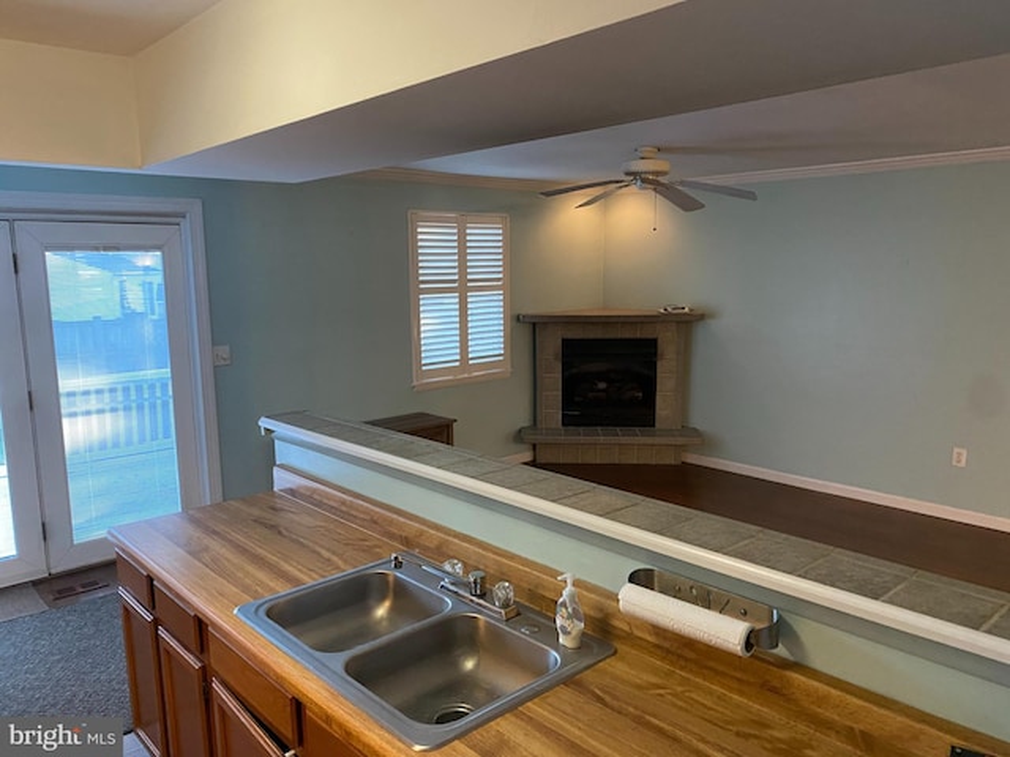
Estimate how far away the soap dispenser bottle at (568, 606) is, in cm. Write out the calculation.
Endpoints: (570, 573), (570, 649)
Physical span ~ 17.2 cm
Span in the image = 649 - 573 = 76 px
Focal length ~ 700 px
Depth = focal length * physical span / span in the image = 700 * 17.2 / 76 = 158.4 cm
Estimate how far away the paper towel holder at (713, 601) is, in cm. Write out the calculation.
Endpoints: (626, 581), (780, 633)
Physical span ~ 33.5 cm
Span in the image = sqrt((780 - 626)**2 + (633 - 581)**2) = 163 px
Depth = focal length * physical span / span in the image = 700 * 33.5 / 163 = 143.9 cm
